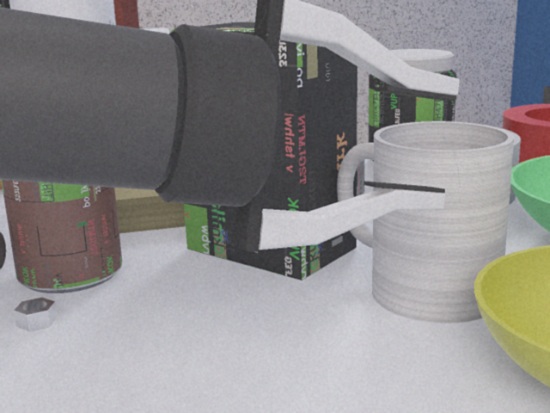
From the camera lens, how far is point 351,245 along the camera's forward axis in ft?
1.578

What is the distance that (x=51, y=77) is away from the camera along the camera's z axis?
9.23 inches

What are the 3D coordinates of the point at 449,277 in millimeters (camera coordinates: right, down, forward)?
(91, 37, 373)

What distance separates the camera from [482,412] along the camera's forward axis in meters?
0.305

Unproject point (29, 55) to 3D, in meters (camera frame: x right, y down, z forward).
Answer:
(-0.080, -0.049, 0.233)

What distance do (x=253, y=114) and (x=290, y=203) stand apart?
0.572 feet

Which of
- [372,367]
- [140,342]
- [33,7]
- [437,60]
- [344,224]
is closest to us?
[344,224]

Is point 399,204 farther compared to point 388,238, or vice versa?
point 388,238

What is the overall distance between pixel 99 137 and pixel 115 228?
0.690 ft

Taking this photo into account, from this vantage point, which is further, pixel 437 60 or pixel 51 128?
pixel 437 60

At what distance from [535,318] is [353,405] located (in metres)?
0.113

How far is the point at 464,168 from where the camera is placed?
1.164ft

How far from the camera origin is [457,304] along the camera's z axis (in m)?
0.378

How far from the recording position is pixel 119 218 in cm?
52.7

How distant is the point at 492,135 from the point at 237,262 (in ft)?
0.589

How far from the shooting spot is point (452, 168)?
0.355 meters

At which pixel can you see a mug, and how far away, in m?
(437, 242), 0.368 m

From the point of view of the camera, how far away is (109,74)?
24.2 cm
